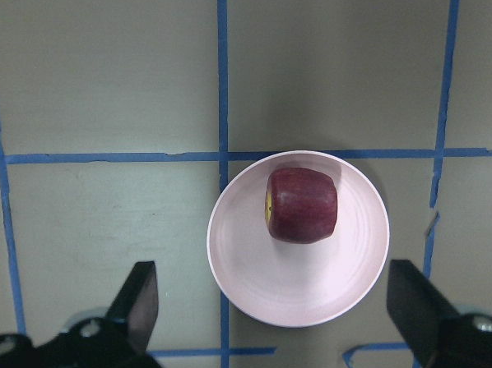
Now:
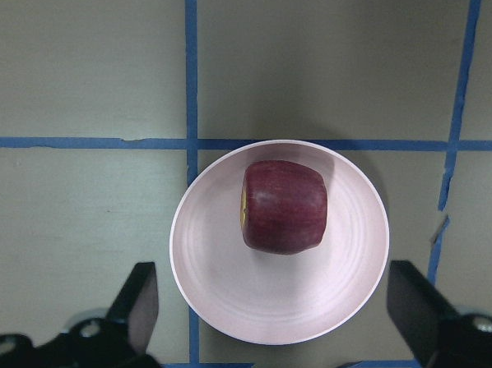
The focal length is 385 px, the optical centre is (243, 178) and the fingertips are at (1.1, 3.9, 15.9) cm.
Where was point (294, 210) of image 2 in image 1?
[311, 205]
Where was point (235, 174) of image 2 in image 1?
[260, 180]
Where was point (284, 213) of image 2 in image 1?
[303, 208]
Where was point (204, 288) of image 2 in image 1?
[234, 278]
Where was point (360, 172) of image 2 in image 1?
[363, 176]
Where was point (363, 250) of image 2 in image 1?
[367, 243]
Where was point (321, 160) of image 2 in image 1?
[330, 167]
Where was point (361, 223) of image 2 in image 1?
[365, 219]
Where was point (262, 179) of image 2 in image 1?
[284, 181]
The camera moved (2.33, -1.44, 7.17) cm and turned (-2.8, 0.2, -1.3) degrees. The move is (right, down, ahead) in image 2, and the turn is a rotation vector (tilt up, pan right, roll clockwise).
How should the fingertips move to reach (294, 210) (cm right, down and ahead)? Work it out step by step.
Same point in image 1: (311, 205)
Lens distortion: small
Corrected for the turn = (311, 205) rotated by (2.8, -0.2, 1.3) degrees = (309, 188)
Shift in y = 188 - 210 = -22 px
Pixels from centre = 188 - 178 = 10 px
Depth = (focal length * move down - pixels from centre * move ahead) / shift = (385 * (-1.44) - 10 * 7.17) / (-22) = (-554.4 - 71.7) / (-22) = -626.1 / (-22) = 28.5 cm
Right of the camera = (x - centre x) * depth / focal length = (294 - 243) * 28.5 / 385 = 3.8 cm
Down from the camera = (y - centre y) * depth / focal length = (210 - 178) * 28.5 / 385 = 2.4 cm
From the fingertips = (right, down, depth) - fingertips = (3.8, 2.4, 28.5) - (1.1, 3.9, 15.9) = (2.7, -1.5, 12.6) cm
Is that point where the fingertips would close? no
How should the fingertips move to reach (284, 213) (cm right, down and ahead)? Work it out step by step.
Same point in image 1: (303, 208)
Lens distortion: small
Corrected for the turn = (303, 208) rotated by (2.8, -0.2, 1.3) degrees = (301, 190)
Shift in y = 190 - 213 = -23 px
Pixels from centre = 190 - 178 = 12 px
Depth = (focal length * move down - pixels from centre * move ahead) / shift = (385 * (-1.44) - 12 * 7.17) / (-23) = (-554.4 - 86.04) / (-23) = -640.44 / (-23) = 27.8 cm
Right of the camera = (x - centre x) * depth / focal length = (284 - 243) * 27.8 / 385 = 3.0 cm
Down from the camera = (y - centre y) * depth / focal length = (213 - 178) * 27.8 / 385 = 2.5 cm
From the fingertips = (right, down, depth) - fingertips = (3.0, 2.5, 27.8) - (1.1, 3.9, 15.9) = (1.9, -1.4, 11.9) cm
Is that point where the fingertips would close? no
